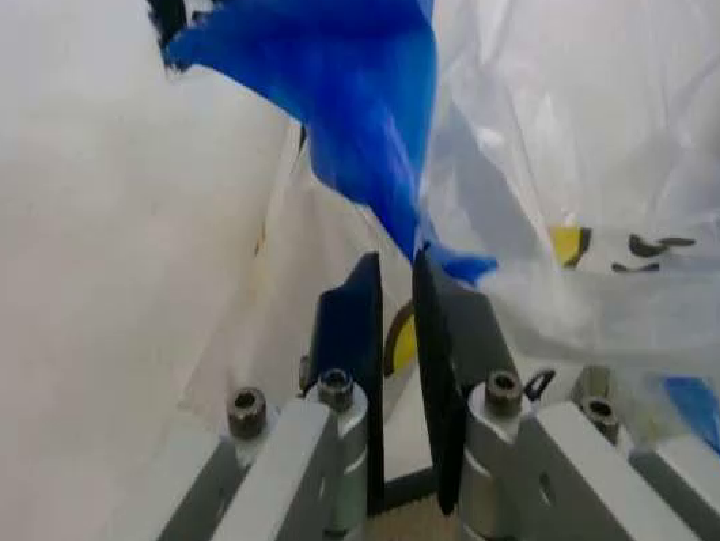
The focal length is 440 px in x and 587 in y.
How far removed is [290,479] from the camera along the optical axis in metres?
0.070

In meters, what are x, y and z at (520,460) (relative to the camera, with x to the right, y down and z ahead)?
(0.030, 0.027, 0.082)

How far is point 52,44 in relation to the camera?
25.0 centimetres

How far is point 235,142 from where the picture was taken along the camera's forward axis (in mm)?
300

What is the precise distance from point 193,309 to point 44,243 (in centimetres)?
10.1

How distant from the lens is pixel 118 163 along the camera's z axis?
11.12 inches

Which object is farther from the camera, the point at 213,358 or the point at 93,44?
the point at 213,358

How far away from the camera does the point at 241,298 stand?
35.0 centimetres

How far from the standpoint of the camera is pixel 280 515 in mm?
65

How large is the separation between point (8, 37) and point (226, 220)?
0.464 feet

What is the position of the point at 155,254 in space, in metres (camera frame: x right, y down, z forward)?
(-0.145, -0.008, 0.313)

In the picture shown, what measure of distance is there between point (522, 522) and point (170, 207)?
281 millimetres

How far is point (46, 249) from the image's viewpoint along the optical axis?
291 mm

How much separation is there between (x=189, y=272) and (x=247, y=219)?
0.053 m

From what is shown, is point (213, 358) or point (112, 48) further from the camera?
point (213, 358)

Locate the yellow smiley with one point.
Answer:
(567, 243)

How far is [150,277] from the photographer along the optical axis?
1.050 feet
